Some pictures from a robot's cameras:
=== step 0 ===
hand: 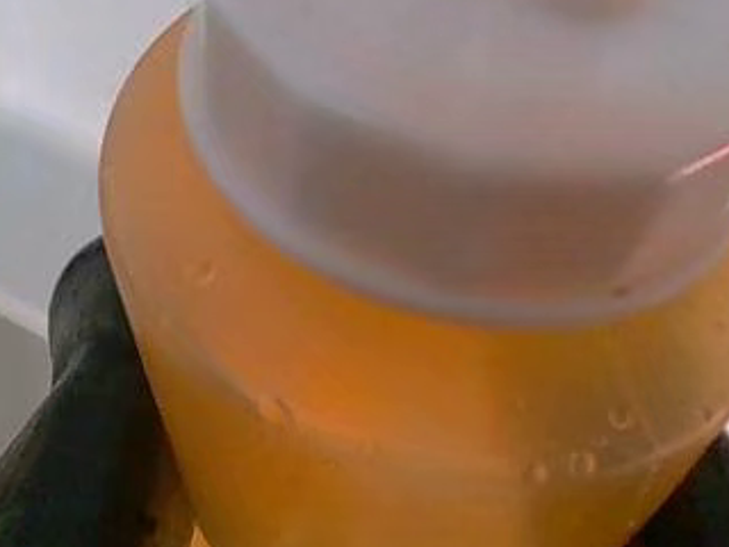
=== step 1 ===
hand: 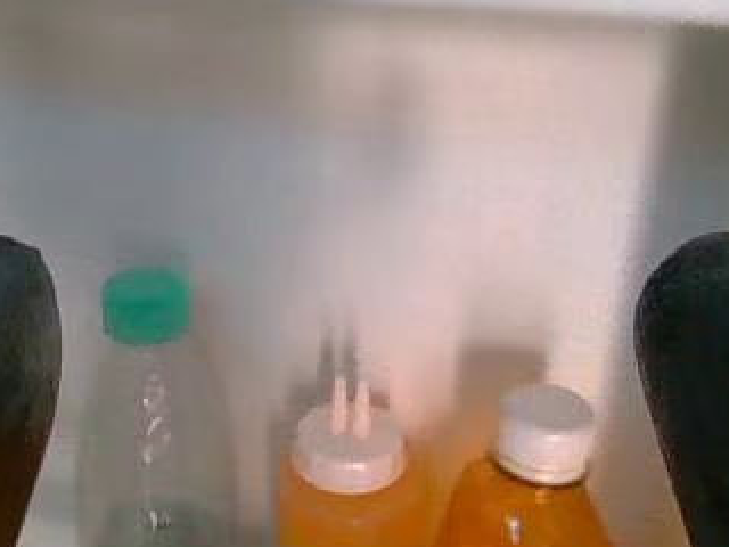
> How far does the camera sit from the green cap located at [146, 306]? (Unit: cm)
28.5 centimeters
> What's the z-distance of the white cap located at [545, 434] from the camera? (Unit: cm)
25.2 centimeters
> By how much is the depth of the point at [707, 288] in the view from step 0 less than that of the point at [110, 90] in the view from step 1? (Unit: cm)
21.7 centimeters
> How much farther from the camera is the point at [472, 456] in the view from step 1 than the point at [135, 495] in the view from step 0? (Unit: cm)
25.0 centimeters
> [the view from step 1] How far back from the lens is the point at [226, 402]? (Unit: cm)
32.3 centimeters
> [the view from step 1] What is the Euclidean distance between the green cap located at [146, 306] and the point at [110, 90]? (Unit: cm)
6.9 centimeters
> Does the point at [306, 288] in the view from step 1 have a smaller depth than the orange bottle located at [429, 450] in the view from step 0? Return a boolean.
False
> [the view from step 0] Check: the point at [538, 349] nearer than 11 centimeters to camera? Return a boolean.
True
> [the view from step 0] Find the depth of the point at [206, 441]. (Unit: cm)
6.2 centimeters
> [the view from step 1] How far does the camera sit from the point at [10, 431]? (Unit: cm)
7.9 centimeters
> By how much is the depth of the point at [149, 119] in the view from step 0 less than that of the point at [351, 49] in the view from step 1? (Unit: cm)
19.4 centimeters
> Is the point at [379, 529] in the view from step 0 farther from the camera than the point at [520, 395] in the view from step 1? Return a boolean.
False
